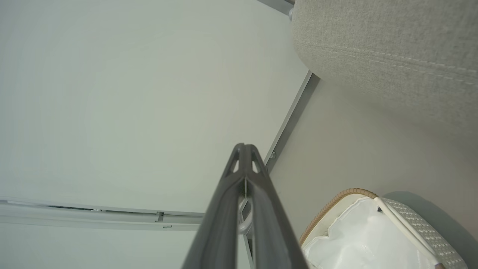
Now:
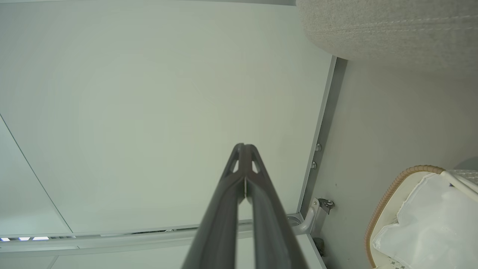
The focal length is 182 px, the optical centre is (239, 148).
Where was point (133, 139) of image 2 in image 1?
[76, 96]
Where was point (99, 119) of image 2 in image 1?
[38, 60]
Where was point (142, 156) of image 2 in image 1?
[82, 119]
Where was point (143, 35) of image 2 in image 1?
out of view
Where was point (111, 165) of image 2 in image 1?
[39, 120]
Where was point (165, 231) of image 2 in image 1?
[91, 210]
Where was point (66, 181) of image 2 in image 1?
out of view
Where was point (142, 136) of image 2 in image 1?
[88, 95]
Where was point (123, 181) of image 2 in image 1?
[50, 142]
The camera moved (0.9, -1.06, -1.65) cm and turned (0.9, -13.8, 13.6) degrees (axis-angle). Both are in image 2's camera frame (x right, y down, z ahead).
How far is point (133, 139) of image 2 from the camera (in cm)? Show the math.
In image 1: (76, 96)
Lens distortion: too large to triangulate
Depth ≈ 66.2 cm
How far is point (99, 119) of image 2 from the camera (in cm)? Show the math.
In image 1: (38, 60)
Lens distortion: too large to triangulate
Depth ≈ 61.0 cm
